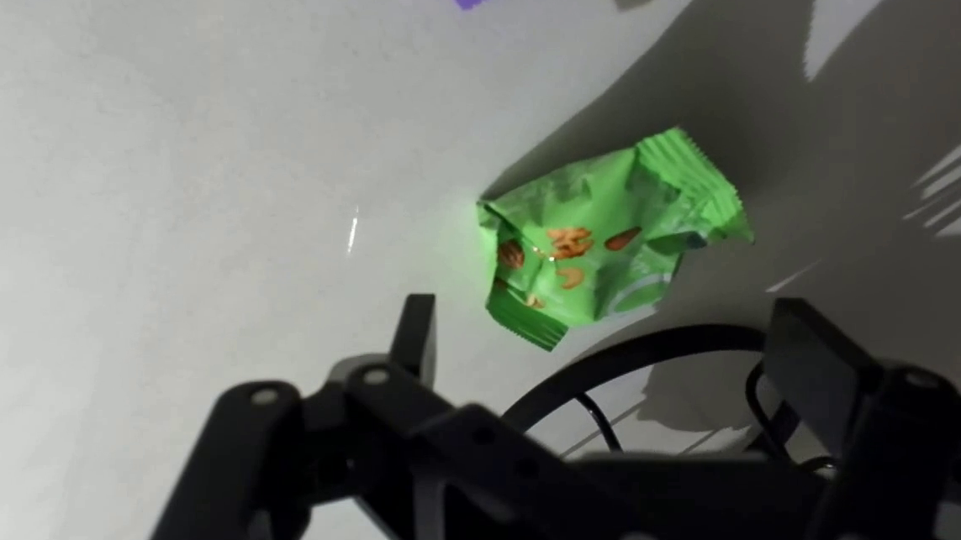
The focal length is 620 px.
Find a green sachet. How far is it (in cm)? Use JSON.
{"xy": [593, 230], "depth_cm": 17.7}
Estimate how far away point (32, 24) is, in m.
0.139
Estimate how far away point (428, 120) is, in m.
0.180
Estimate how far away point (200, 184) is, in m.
0.174
